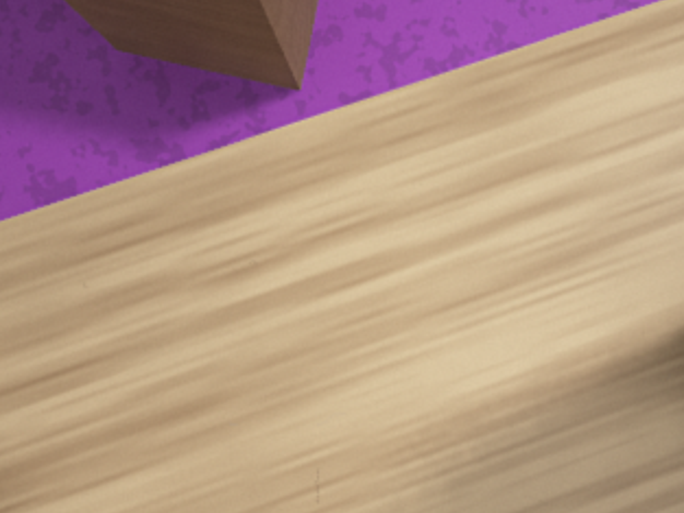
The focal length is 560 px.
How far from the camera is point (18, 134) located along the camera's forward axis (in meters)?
0.183

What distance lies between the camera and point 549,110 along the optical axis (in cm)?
16.5

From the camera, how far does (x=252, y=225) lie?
0.561 ft

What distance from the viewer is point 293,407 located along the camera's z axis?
163 mm
